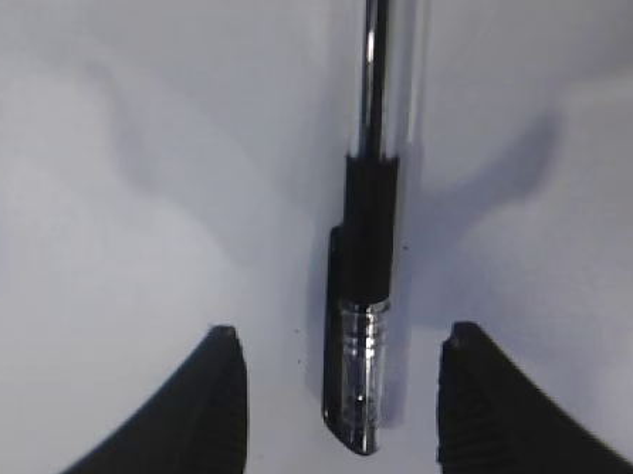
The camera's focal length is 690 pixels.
the spot at [518, 114] vs the spot at [554, 412] farther: spot at [518, 114]
point-to-point distance the spot at [628, 212]–the pen located at [369, 241] (centimeters): 5.3
deeper of the spot at [628, 212] and the spot at [260, 415]: spot at [260, 415]
camera range to the pen located at [369, 241] (centimeters): 13.7
the spot at [408, 158] camera depth (centimeters): 13.8
the spot at [349, 29] / the spot at [518, 114] distance (centimeters): 3.6
straight-line distance the spot at [408, 158] to the spot at [554, 412] (centimeters): 6.4
